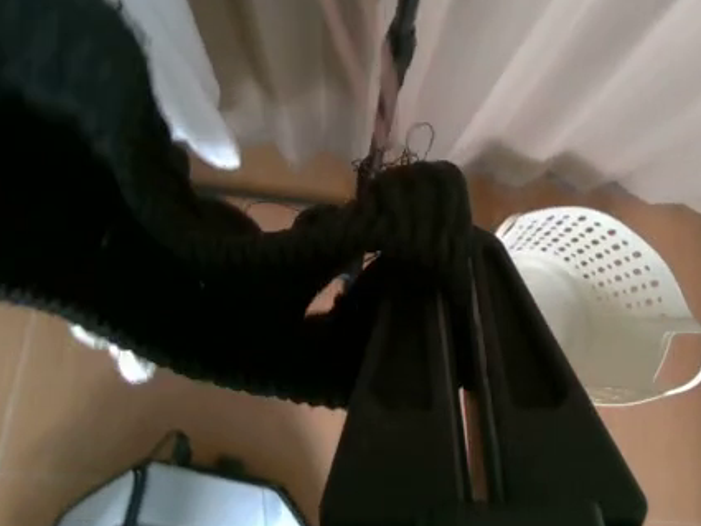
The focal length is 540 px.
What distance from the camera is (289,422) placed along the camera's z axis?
47.75 inches

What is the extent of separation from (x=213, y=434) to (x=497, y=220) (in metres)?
0.839

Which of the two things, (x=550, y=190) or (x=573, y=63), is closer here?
(x=573, y=63)

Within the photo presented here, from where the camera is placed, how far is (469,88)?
0.936 metres

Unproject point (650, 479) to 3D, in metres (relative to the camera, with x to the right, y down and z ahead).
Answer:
(0.732, 0.527, 1.220)

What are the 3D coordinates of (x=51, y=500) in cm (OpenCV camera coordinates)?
(-60.7, 48.8, 115.7)

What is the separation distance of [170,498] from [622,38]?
1.027 metres

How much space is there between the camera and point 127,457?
3.886 ft

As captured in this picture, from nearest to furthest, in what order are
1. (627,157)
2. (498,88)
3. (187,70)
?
(187,70) → (498,88) → (627,157)

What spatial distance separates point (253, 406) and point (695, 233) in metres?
1.220

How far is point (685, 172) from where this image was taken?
1.164m

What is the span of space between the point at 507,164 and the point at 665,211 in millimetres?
504

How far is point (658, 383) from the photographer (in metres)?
0.964

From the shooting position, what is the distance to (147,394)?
121.6 centimetres

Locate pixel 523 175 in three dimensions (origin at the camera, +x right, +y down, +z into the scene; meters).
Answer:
(0.416, -0.209, 1.239)

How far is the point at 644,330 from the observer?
1.069 meters

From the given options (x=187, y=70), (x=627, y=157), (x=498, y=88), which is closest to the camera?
(x=187, y=70)

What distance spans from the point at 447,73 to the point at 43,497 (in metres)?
1.166

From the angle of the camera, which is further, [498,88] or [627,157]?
[627,157]

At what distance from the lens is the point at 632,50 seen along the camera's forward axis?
737mm

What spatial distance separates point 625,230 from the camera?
1020 mm

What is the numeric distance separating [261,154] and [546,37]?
78.0cm

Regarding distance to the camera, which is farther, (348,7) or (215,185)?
(215,185)
